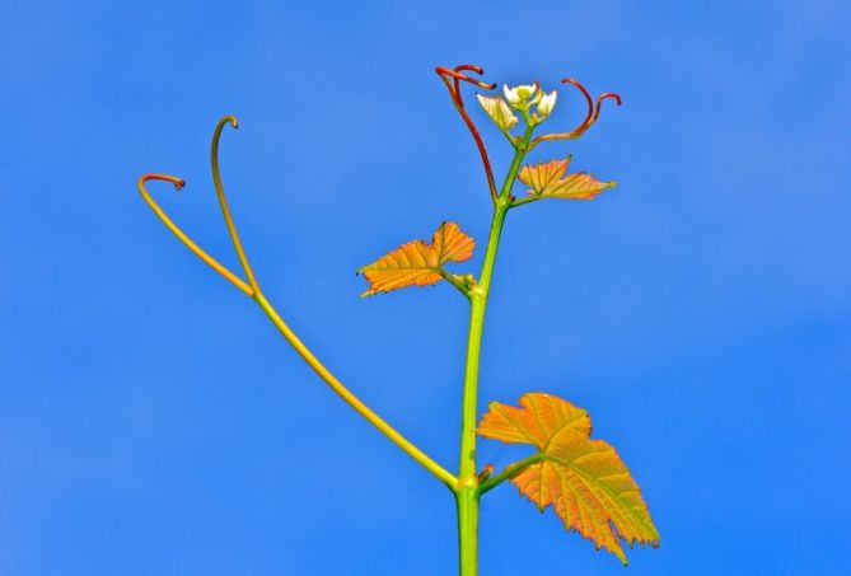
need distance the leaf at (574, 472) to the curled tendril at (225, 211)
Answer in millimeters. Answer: Approx. 119 millimetres
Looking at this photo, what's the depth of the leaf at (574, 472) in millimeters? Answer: Approx. 357 millimetres
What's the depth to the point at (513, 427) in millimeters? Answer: Approx. 354 millimetres
